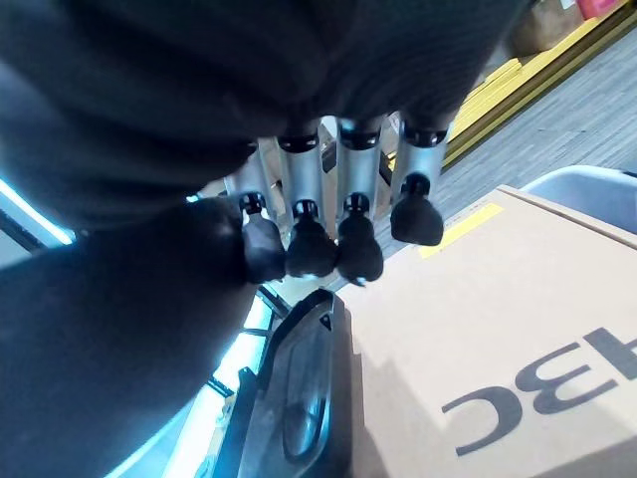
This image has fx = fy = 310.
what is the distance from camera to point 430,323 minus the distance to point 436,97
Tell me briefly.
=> I'd say 9 inches.
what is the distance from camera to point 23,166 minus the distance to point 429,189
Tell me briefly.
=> I'd say -2 inches.
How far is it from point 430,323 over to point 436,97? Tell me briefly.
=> Looks like 11 inches.
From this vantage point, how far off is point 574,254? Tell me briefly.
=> Looks like 11 inches.
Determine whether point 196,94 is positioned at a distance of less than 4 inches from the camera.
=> Yes
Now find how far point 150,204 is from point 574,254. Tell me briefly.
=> roughly 13 inches
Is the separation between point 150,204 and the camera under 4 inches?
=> Yes
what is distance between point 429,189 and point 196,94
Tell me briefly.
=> It comes to 4 inches.
